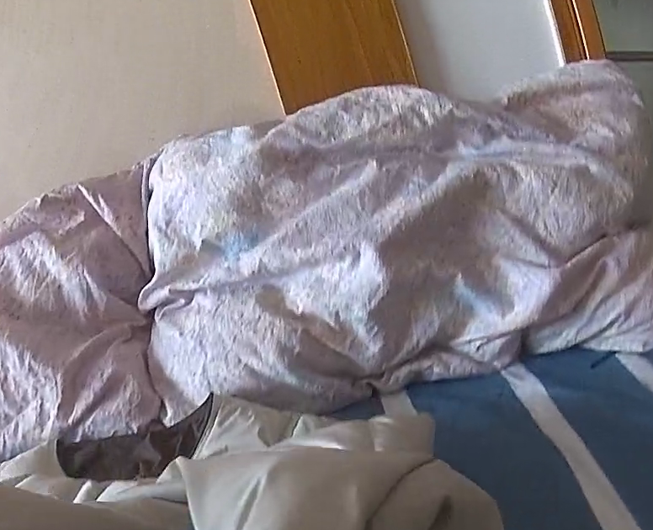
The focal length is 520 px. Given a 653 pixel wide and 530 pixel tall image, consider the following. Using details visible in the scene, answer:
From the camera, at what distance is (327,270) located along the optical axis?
49.8 cm

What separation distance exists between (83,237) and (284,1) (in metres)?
0.370

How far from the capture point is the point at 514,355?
0.523m

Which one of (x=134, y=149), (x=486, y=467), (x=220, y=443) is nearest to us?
(x=486, y=467)

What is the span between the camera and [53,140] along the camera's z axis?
0.627 meters

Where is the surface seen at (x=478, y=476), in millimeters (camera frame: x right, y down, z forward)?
(125, 161, 374)

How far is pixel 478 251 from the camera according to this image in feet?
1.640

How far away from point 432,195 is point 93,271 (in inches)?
14.81

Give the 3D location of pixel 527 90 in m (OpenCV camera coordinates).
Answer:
(0.228, -0.206, 0.536)

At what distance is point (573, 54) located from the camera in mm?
569

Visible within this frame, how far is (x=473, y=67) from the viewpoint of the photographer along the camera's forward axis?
59.1 centimetres

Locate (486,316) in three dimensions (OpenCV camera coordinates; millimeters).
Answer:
(160, 46, 499)

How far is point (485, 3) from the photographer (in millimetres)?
567

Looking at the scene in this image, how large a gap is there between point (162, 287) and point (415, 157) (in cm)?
30.3

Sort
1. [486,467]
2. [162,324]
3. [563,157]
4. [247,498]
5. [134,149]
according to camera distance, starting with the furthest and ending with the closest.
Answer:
[134,149], [162,324], [563,157], [486,467], [247,498]

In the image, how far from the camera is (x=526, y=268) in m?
0.485

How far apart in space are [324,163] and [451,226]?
0.139m

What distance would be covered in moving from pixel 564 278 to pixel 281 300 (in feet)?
0.927

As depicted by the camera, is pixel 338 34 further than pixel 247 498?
Yes

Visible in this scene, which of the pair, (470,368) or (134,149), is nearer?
(470,368)

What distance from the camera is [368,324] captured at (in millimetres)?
492

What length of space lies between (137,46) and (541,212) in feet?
1.679

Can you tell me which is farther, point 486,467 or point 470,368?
point 470,368
